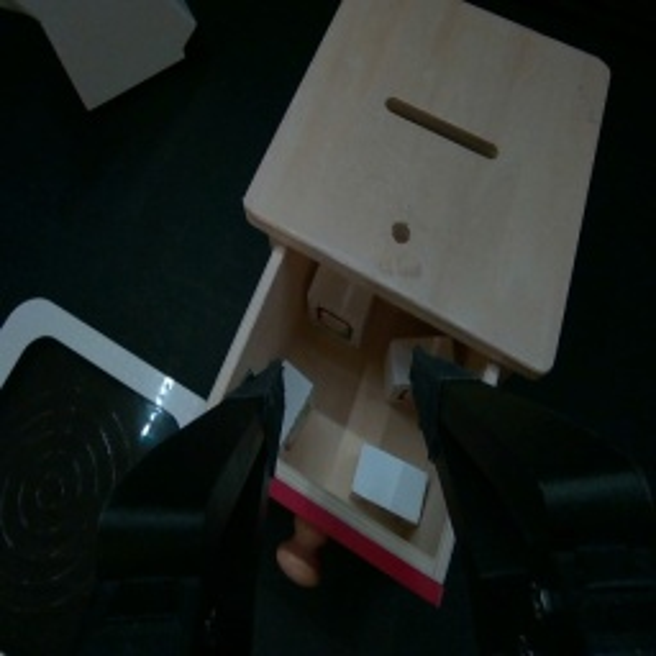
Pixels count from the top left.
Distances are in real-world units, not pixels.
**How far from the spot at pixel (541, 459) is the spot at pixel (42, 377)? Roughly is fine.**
263 mm

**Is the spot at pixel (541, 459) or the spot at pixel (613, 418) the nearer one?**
the spot at pixel (541, 459)

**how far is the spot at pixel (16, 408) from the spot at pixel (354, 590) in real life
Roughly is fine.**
208 mm

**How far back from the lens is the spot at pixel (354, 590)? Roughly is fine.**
224 mm

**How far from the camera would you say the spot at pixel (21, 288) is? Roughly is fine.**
262 mm

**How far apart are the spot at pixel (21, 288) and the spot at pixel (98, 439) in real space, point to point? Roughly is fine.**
105 mm

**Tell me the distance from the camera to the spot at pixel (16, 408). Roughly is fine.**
229 mm

